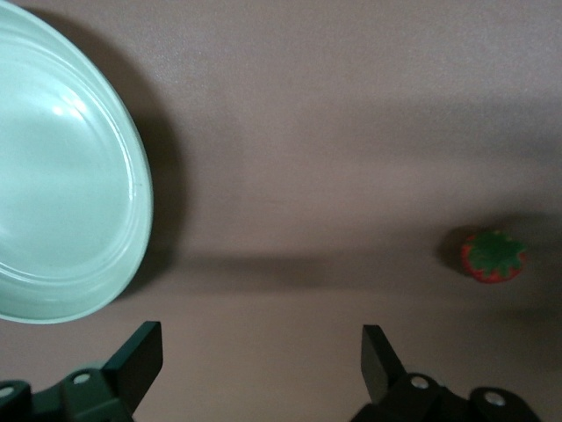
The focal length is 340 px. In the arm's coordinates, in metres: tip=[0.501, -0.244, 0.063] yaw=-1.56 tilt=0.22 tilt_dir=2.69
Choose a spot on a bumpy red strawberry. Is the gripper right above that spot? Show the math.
Bumpy red strawberry: pixel (494, 258)
Where the gripper would land: (279, 275)
Error right in the picture ~ 0.128 m
Error up in the picture ~ 0.024 m
Picture right, in the arm's axes = (cos(yaw), sin(yaw)) = (cos(-1.56), sin(-1.56)) = (0.011, -1.000)
Picture up, in the arm's axes = (-sin(yaw), cos(yaw)) = (1.000, 0.011)
Move = error right * picture right + error up * picture up = 0.128 * (0.011, -1.000) + 0.024 * (1.000, 0.011) = (0.025, -0.128) m
New position = tip + move = (0.501, -0.244) + (0.025, -0.128) = (0.526, -0.372) m
Distance to move = sqrt(0.025**2 + (-0.128)**2) = 0.130 m
Lined up (within 0.02 m)? 0.130 >= 0.02, so no
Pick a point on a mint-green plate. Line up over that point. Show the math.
Mint-green plate: pixel (76, 189)
Where the gripper would land: (279, 275)
Error right in the picture ~ -0.132 m
Error up in the picture ~ 0.061 m
Picture right, in the arm's axes = (cos(yaw), sin(yaw)) = (cos(-1.56), sin(-1.56)) = (0.011, -1.000)
Picture up, in the arm's axes = (-sin(yaw), cos(yaw)) = (1.000, 0.011)
Move = error right * picture right + error up * picture up = -0.132 * (0.011, -1.000) + 0.061 * (1.000, 0.011) = (0.060, 0.133) m
New position = tip + move = (0.501, -0.244) + (0.060, 0.133) = (0.561, -0.111) m
Distance to move = sqrt(0.060**2 + 0.133**2) = 0.146 m
Already lined up (within 0.02 m)? 0.146 >= 0.02, so no
